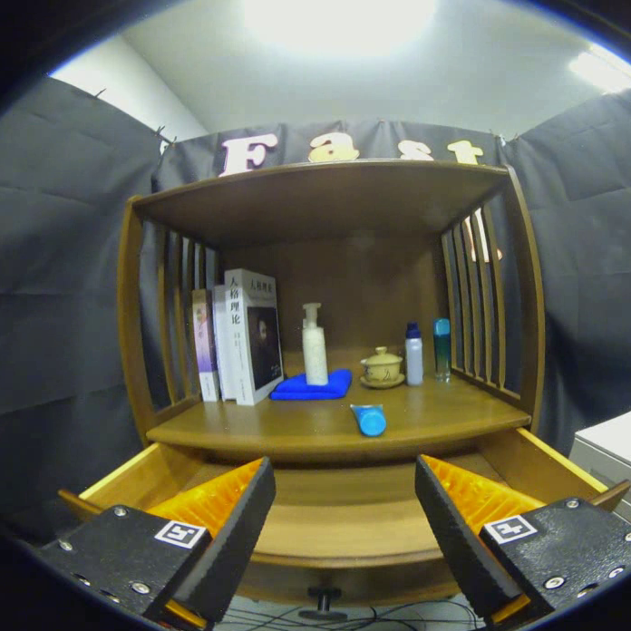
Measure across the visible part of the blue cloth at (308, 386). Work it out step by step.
True size: about 14.3 cm
Edges: (275, 389), (350, 383)
Size in the image = sqrt((350 - 275)^2 + (389 - 383)^2) = 75 px
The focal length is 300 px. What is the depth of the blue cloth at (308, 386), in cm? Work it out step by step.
Distance = focal length * true size / size in the image = 300 * 14.3 / 75 = 57.2 cm
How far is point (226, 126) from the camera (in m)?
1.108
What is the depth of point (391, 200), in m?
0.441
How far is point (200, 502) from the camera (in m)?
0.090
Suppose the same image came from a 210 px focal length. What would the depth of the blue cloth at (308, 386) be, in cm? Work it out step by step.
Distance = focal length * true size / size in the image = 210 * 14.3 / 75 = 40.0 cm
